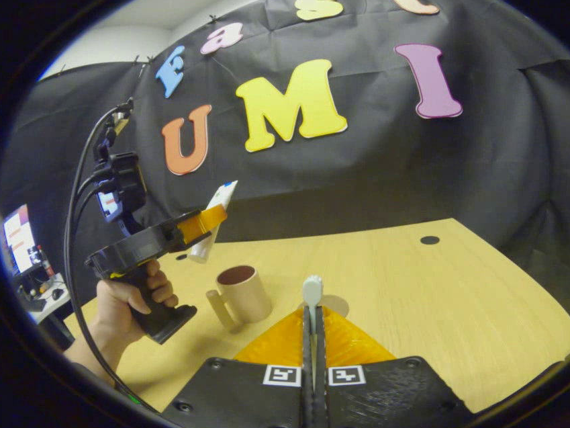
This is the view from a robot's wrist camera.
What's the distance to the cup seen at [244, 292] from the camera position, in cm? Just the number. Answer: 31
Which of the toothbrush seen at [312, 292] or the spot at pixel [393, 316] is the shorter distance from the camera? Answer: toothbrush seen at [312, 292]
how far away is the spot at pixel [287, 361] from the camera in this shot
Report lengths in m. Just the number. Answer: 0.08
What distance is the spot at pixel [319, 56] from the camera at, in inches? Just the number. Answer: 21
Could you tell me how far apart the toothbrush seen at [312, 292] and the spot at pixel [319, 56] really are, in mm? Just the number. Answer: 768
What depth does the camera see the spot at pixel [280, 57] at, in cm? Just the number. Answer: 58
